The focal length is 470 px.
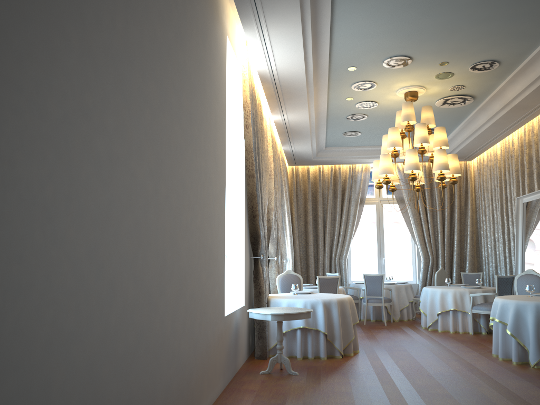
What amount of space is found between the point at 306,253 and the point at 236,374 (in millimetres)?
7469

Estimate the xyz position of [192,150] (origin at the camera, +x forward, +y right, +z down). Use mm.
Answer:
(3952, -657, -443)

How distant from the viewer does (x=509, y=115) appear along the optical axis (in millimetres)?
8743

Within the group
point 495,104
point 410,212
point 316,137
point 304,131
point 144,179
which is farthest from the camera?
point 410,212

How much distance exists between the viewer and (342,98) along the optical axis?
851cm

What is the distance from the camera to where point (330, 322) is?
6762 millimetres

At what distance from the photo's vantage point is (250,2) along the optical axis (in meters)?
4.91

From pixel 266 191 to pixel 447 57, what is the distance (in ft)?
11.6

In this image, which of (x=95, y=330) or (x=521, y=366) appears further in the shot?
(x=521, y=366)

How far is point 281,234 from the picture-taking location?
983 cm

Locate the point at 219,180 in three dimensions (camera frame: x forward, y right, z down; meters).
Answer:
(5.02, -0.54, -0.23)

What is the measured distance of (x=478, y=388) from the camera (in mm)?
5028

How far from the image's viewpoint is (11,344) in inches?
63.2

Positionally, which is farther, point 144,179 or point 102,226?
point 144,179

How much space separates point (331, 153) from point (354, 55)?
5.62m

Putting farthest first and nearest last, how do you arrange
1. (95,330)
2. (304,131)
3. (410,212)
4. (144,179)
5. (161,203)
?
(410,212) > (304,131) > (161,203) > (144,179) > (95,330)

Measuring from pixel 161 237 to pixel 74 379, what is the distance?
1.25 m

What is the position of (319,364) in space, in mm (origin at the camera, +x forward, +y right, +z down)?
(6247, 659, 2166)

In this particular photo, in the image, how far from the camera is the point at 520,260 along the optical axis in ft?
30.0

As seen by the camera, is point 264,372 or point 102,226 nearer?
point 102,226

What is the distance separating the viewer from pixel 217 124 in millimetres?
4967

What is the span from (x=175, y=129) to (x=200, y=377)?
2.15 m

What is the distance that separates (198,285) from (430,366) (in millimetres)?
3667
